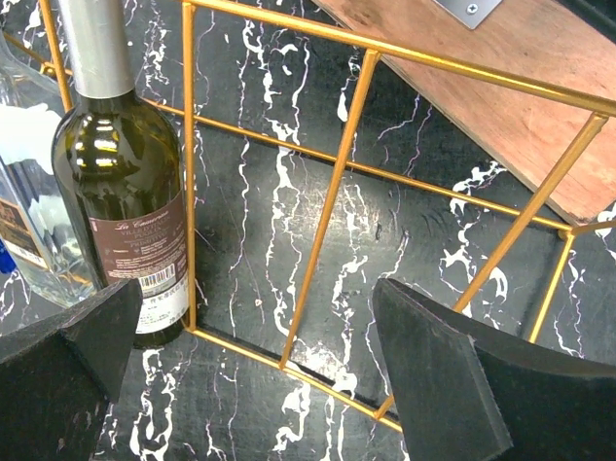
What distance along the pointing axis separates the jaws from the brown wooden board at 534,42? Reply in plain English.
24.4 cm.
What's the remaining forward stroke to the bottle at 116,149? Reply in plain English.
Close to 9.2 cm.
After a 7 cm push forward along its pointing axis, is the end effector still shy of the wine rack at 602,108? (yes/no)
no
gripper has to go left to reach the brown wooden board? (yes/no)
no
does the gripper's pointing line pass within 4 cm of the bottle at 116,149
(yes/no)
no
Say whether the arm needs to shift left or right to align with the wine rack. Reply in plain English.
Right, I think.
